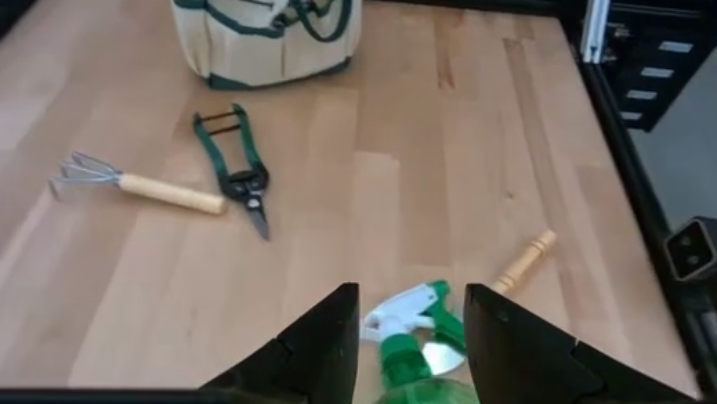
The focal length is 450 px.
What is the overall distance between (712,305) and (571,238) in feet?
0.400

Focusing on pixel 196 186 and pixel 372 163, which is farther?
pixel 372 163

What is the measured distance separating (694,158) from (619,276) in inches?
68.53

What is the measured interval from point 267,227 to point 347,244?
2.90 inches

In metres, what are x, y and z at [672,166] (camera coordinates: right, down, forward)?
(1.209, -0.136, 1.691)

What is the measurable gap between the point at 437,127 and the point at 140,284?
33.3 centimetres

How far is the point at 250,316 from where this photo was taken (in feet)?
1.146

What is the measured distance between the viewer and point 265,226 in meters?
0.402

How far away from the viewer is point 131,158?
445mm

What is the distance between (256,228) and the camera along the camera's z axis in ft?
1.317

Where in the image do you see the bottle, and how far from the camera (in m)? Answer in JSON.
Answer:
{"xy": [423, 400], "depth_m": 0.269}

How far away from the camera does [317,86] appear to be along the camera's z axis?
53.0cm

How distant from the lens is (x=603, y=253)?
0.407 m

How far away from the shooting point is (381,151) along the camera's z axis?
472mm

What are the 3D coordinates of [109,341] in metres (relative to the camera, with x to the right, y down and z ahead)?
(-0.186, 0.104, 0.331)

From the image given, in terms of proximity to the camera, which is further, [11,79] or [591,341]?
[11,79]

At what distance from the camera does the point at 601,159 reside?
48.5cm

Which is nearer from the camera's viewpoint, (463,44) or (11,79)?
(11,79)
